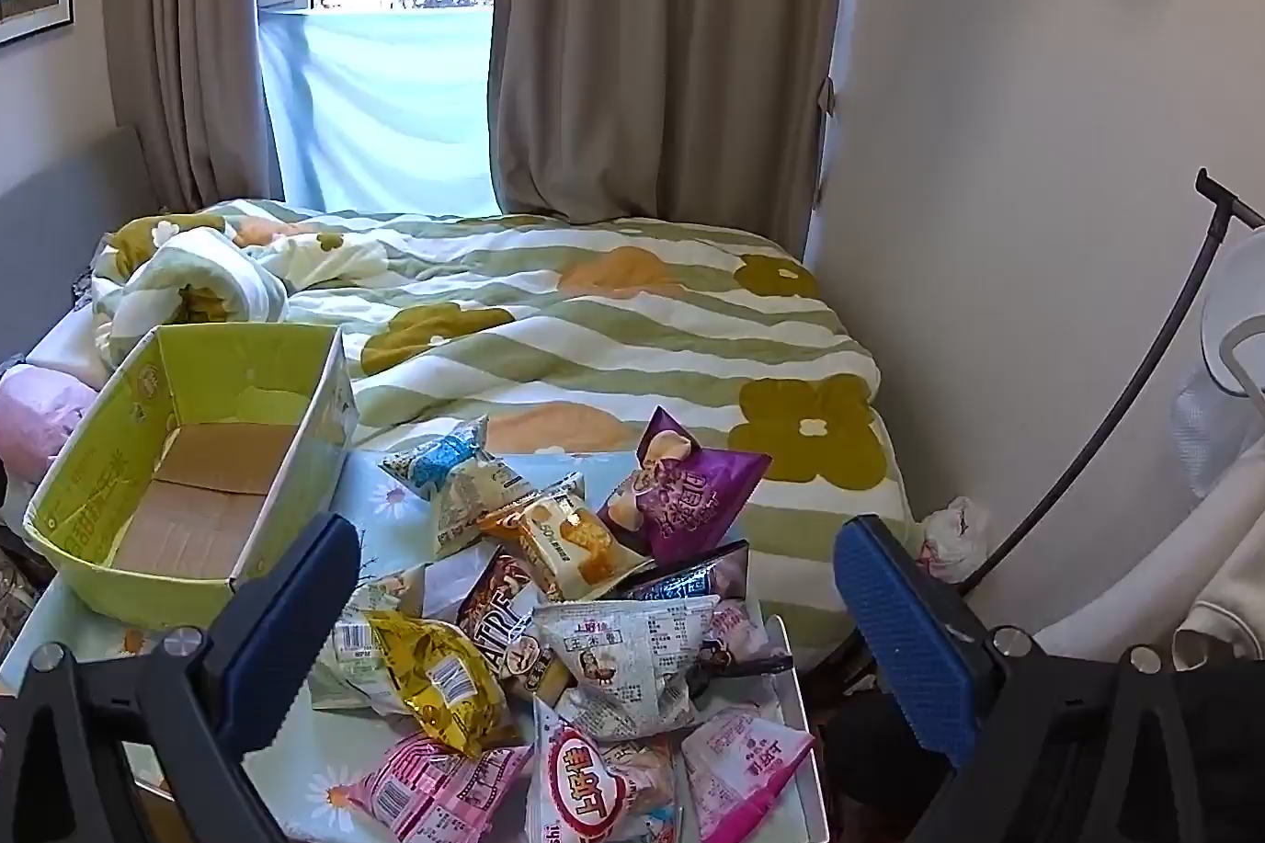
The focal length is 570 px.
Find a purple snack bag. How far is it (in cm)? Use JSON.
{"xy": [686, 493], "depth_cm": 44.6}
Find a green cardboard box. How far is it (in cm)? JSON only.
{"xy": [211, 447], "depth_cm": 52.3}
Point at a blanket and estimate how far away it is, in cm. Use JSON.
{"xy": [558, 331], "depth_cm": 99.6}
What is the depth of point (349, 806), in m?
0.270
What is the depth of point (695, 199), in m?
1.551
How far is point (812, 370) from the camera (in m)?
0.962
